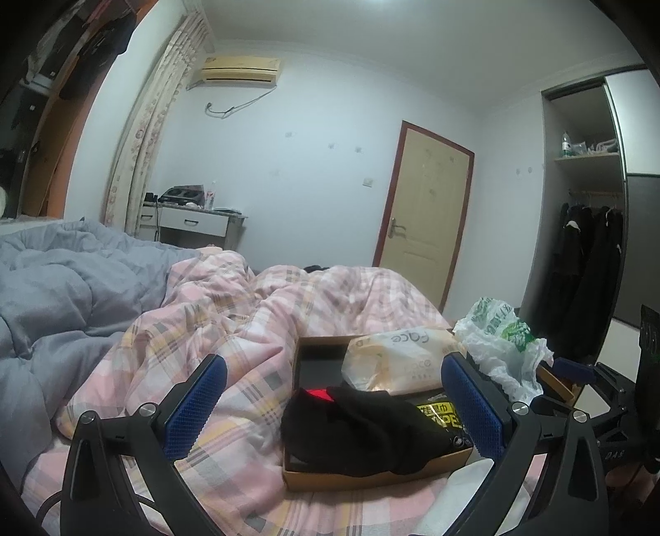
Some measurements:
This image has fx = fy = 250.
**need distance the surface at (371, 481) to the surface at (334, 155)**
The surface at (371, 481) and the surface at (334, 155) sit about 2.35 meters from each other.

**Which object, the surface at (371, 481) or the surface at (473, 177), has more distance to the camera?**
For the surface at (371, 481) versus the surface at (473, 177), the deeper object is the surface at (473, 177).

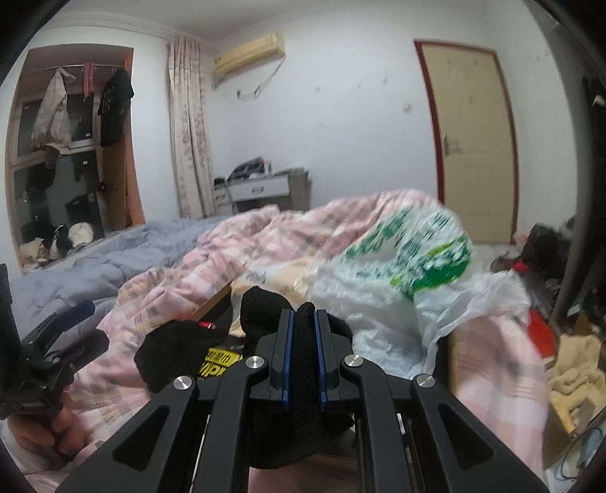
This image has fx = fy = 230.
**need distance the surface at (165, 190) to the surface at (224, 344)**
The surface at (165, 190) and the surface at (224, 344) sit about 1.96 meters from each other.

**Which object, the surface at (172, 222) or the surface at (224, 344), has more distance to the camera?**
For the surface at (172, 222) versus the surface at (224, 344), the deeper object is the surface at (172, 222).

